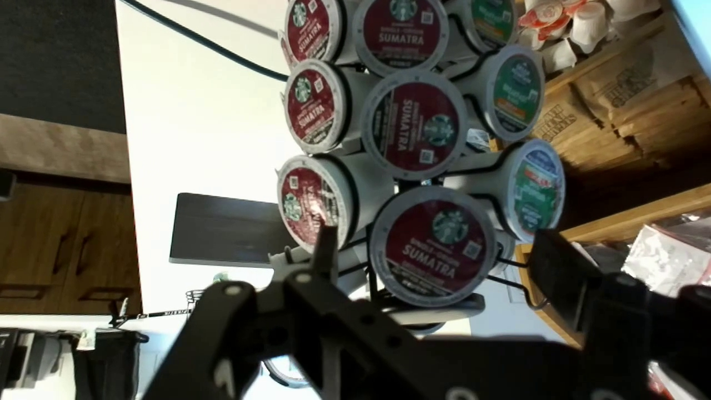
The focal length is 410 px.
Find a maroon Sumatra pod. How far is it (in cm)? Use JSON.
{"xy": [430, 253], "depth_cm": 16.0}
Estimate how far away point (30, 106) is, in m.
1.81
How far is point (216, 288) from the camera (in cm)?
11.0
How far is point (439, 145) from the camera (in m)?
0.19
